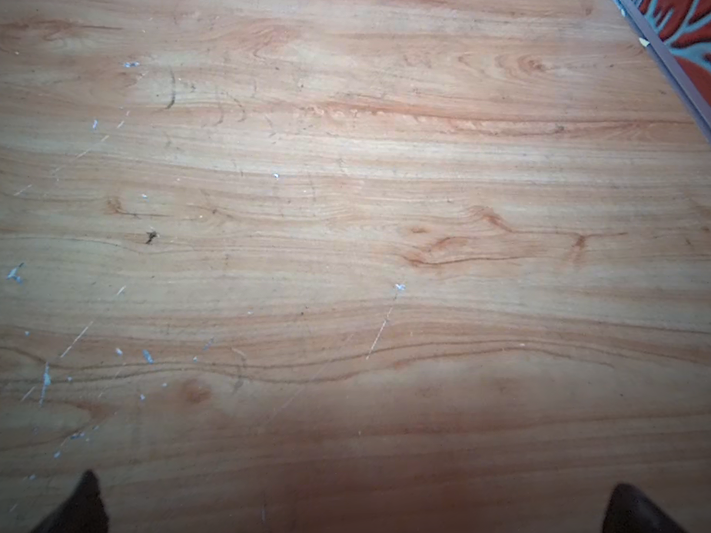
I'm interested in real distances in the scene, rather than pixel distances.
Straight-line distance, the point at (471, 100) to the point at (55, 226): 208 mm.
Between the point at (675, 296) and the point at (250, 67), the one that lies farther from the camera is the point at (250, 67).
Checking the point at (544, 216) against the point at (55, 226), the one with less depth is the point at (55, 226).
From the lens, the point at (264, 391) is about 177 mm away.
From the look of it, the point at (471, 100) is 277 mm from the camera.
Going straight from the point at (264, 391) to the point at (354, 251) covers 64 mm.
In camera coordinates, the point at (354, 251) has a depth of 212 mm.
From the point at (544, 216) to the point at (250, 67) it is 164 mm.
